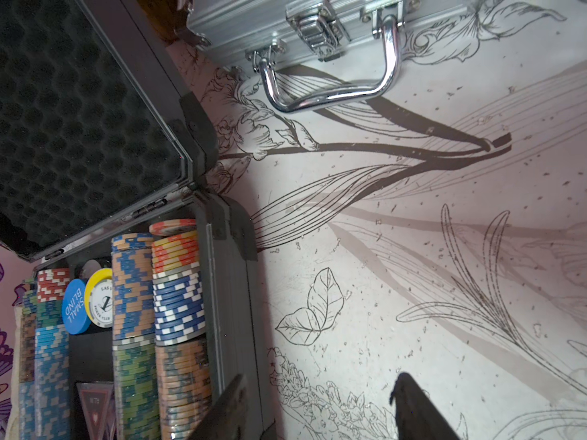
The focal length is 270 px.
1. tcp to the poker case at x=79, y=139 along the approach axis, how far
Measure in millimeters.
179 millimeters
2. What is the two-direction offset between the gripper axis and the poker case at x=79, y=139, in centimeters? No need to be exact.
left by 21 centimeters and up by 5 centimeters
